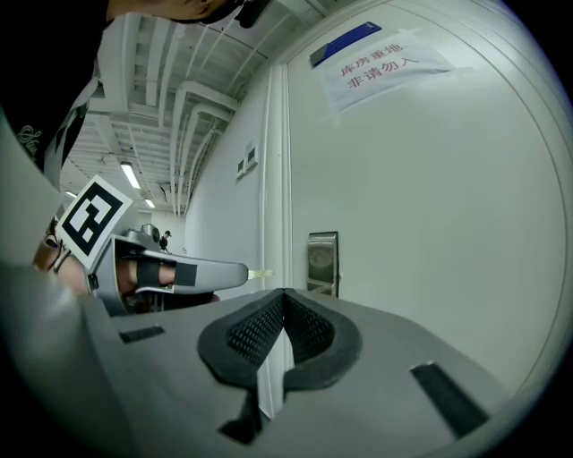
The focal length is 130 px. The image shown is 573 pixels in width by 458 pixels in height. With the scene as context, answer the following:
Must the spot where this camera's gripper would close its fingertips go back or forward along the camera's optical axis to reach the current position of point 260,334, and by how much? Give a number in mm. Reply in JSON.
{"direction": "back", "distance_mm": 34}

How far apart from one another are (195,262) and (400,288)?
0.272 metres

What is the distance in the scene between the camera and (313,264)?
28.1 cm

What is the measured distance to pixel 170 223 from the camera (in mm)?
4247

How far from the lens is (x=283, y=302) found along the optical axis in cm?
9.8

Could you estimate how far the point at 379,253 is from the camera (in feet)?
0.645

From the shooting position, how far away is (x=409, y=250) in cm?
16.2

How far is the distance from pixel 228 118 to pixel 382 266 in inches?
59.18

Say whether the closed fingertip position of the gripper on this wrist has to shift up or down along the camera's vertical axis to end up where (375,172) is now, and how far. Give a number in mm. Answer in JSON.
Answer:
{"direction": "up", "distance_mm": 148}

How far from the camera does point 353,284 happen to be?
0.733 ft

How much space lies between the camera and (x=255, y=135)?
1.824 ft

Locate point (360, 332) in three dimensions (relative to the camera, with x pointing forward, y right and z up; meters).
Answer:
(0.050, 0.035, -0.051)

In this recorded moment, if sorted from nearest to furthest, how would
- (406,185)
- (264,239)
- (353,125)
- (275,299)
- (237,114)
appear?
(275,299), (406,185), (353,125), (264,239), (237,114)

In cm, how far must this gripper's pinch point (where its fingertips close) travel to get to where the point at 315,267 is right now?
18.7

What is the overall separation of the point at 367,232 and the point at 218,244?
86.5 centimetres

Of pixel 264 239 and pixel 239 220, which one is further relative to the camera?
pixel 239 220

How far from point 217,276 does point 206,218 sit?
136.3 cm

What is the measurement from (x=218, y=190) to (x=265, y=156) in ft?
2.338

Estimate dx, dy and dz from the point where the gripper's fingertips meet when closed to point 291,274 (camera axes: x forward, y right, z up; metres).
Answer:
(0.233, 0.018, -0.072)

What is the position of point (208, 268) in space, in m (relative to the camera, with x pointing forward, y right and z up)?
(0.107, -0.070, -0.038)

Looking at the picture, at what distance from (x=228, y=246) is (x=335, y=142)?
664mm

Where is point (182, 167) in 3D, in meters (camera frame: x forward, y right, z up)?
(1.647, -1.583, 0.882)

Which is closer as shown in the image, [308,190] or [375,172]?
[375,172]

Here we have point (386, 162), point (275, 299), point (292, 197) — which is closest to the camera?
point (275, 299)

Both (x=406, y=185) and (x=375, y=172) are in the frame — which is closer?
(x=406, y=185)

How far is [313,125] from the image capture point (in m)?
0.312

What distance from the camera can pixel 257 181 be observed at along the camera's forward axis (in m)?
0.498
